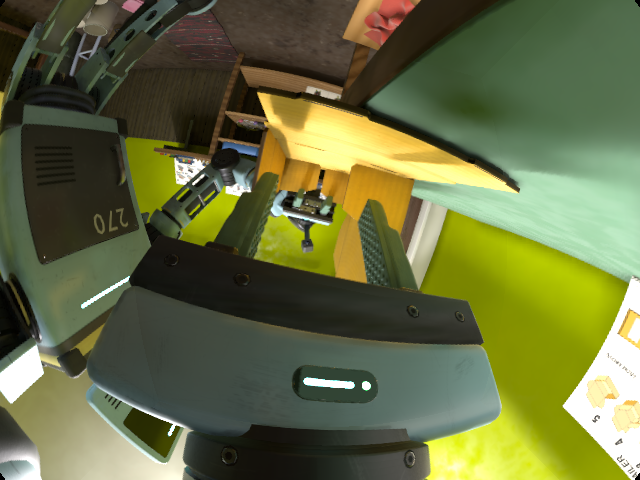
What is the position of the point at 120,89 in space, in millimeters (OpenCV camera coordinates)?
(-2086, -1574, 1507)

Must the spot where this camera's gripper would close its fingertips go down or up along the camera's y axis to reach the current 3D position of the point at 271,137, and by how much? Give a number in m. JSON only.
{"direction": "up", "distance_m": 0.054}

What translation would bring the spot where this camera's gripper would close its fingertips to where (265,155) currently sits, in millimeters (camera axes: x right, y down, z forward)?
(-40, -36, 14)

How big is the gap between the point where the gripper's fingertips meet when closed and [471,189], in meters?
0.138

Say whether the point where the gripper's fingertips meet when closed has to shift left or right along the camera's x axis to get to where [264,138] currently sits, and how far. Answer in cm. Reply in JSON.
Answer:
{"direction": "left", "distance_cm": 3.8}

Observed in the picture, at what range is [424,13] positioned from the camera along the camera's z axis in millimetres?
36

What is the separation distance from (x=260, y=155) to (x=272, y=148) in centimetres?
5.2

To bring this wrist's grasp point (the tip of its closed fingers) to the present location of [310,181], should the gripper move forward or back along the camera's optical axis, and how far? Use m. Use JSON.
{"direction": "forward", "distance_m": 0.290}

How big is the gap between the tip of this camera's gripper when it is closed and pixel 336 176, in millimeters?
304

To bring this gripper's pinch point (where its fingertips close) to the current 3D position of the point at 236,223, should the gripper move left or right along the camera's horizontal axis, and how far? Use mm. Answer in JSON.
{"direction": "left", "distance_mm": 35}

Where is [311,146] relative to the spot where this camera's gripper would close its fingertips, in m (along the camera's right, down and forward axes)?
(-0.008, -0.062, 0.064)

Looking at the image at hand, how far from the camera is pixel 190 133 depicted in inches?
69.82

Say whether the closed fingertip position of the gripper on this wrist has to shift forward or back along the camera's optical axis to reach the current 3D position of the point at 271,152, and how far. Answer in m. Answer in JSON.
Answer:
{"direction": "forward", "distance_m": 0.045}

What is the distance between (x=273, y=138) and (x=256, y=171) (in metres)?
0.051

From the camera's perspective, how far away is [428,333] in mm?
61

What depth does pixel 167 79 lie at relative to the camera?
5.229 ft

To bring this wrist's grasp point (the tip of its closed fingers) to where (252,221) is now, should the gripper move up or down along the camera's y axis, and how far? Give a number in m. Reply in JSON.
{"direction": "down", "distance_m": 0.018}

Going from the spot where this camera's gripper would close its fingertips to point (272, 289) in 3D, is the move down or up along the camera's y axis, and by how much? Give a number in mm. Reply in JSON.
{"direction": "down", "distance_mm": 39}

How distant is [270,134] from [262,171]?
2.9 centimetres

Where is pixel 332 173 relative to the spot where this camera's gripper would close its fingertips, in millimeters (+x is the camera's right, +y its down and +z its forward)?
(23, -98, 284)
